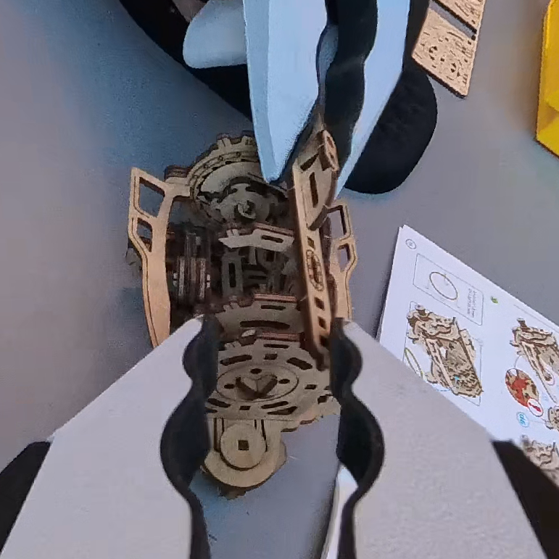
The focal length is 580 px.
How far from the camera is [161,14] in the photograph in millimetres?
302

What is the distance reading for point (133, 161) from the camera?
10.37 inches

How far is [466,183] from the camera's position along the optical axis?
373mm

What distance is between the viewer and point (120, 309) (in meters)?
0.221

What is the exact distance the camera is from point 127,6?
31.0 centimetres

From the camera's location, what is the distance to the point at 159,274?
0.176 meters

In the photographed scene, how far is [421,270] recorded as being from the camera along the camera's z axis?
0.308 metres

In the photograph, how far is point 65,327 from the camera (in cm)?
20.8
